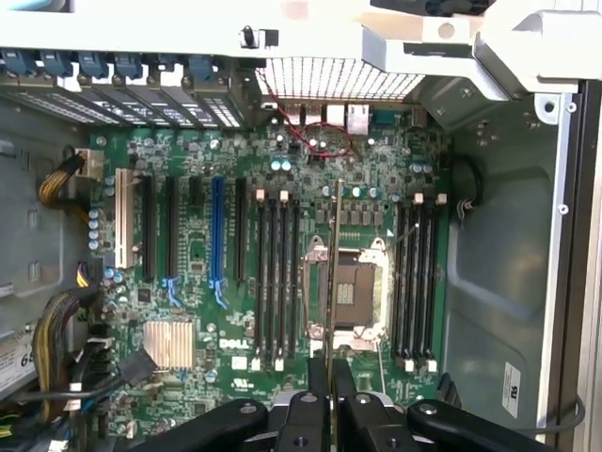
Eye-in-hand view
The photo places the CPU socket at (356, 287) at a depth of 33.8 cm.
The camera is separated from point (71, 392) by 26.1 cm.
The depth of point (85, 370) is 31.1 cm.
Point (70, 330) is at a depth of 32.7 cm.
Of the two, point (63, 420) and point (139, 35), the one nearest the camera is point (139, 35).
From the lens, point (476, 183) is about 28.6 cm away.
